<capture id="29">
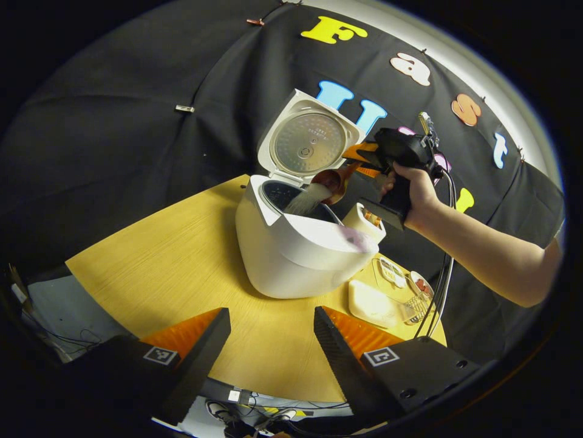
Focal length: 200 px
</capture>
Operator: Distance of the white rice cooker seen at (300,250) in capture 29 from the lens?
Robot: ~0.251 metres
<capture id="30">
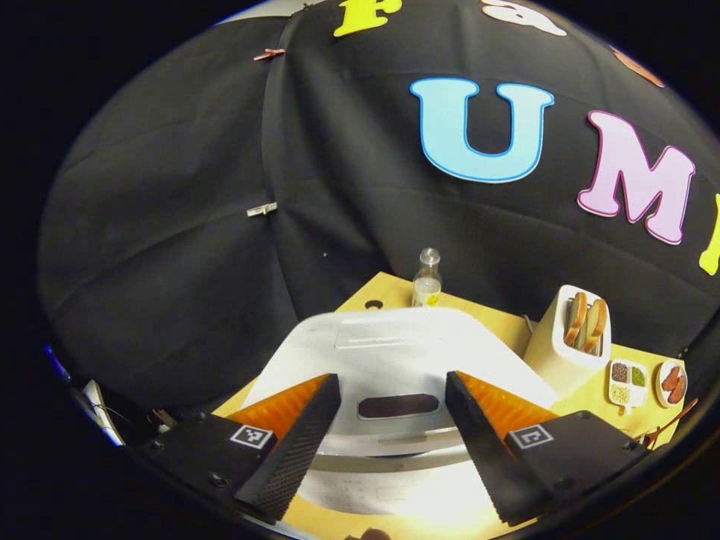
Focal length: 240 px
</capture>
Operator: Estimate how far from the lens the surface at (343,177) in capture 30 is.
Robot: ~0.590 metres
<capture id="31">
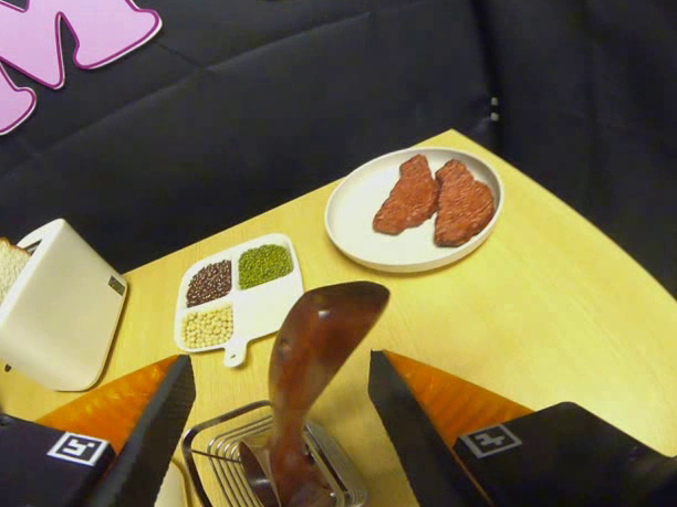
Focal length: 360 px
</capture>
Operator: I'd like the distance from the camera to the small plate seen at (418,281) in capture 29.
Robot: ~0.754 metres
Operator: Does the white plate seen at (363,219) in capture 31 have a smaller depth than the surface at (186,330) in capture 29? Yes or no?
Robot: No
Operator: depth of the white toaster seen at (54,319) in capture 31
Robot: ~0.303 metres
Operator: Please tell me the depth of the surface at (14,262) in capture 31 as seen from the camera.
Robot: ~0.294 metres
